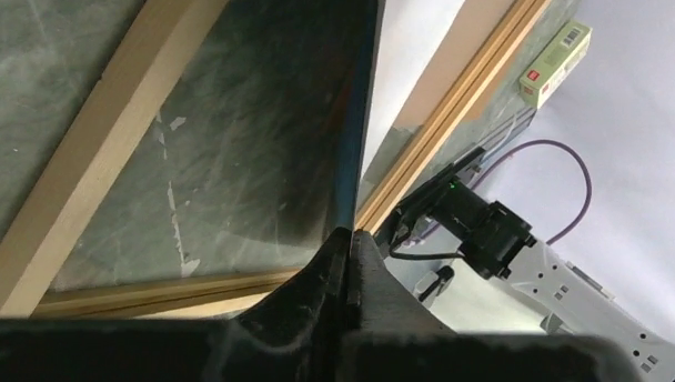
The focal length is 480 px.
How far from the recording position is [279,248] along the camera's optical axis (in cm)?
41.0

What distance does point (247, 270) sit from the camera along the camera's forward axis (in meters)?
0.393

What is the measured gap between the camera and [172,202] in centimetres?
27.3

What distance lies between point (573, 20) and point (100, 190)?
0.635 metres

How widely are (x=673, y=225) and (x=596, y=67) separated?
280mm

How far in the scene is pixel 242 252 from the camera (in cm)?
37.1

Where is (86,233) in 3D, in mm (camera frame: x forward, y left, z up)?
(242, 122, -21)

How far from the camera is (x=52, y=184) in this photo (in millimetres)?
199

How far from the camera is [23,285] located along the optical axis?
20.7cm

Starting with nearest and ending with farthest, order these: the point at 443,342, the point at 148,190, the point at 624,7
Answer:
1. the point at 443,342
2. the point at 148,190
3. the point at 624,7

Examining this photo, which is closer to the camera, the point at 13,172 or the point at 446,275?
the point at 13,172

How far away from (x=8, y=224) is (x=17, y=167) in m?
0.030

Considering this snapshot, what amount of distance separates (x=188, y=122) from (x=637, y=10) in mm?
645

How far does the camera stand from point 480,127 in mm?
625

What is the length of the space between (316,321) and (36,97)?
0.158 metres

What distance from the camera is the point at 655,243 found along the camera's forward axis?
0.751m

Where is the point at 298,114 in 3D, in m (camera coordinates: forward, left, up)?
(0.307, 0.024, 0.048)

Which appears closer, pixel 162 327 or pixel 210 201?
pixel 162 327

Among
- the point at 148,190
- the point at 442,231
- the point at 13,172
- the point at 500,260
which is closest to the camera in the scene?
the point at 13,172

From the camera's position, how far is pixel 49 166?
20.0cm

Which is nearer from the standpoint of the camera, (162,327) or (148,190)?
(162,327)

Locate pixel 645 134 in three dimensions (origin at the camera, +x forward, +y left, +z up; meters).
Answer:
(0.682, -0.464, 0.084)

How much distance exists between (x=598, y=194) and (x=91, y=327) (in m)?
0.881
